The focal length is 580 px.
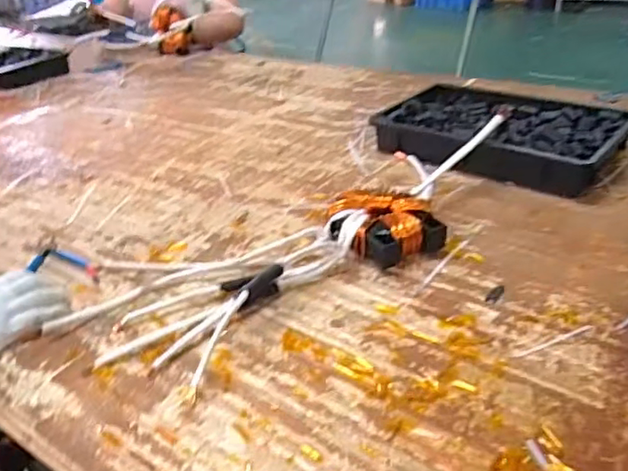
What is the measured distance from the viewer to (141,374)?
58.2 centimetres

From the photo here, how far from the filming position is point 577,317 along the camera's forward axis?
25.45 inches

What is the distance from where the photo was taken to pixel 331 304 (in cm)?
68.4

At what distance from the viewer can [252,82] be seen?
4.665 feet

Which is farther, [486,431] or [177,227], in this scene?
[177,227]

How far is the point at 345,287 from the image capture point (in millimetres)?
709

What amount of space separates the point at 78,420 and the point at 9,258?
0.36 m

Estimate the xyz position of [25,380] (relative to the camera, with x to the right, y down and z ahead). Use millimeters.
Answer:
(-302, 153, 578)

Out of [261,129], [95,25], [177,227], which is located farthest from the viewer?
[95,25]

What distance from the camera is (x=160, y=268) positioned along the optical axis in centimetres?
74.9

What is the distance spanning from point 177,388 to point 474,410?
0.28 metres

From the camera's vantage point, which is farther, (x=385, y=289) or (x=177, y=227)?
(x=177, y=227)

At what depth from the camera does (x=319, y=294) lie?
2.292 ft

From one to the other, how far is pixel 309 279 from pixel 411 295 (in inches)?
4.88

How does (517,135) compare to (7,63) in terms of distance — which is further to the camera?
(7,63)

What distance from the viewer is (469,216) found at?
2.749 ft

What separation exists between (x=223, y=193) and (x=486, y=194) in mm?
403

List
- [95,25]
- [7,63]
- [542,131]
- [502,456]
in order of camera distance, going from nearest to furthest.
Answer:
[502,456], [542,131], [7,63], [95,25]

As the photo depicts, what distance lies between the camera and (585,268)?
71.9cm

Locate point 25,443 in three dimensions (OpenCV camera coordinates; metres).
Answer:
(-0.274, 0.198, 0.524)

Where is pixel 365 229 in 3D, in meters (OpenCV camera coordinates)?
(0.063, -0.008, 0.736)

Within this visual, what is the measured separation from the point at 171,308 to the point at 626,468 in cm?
47.1

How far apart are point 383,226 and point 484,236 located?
15.0cm
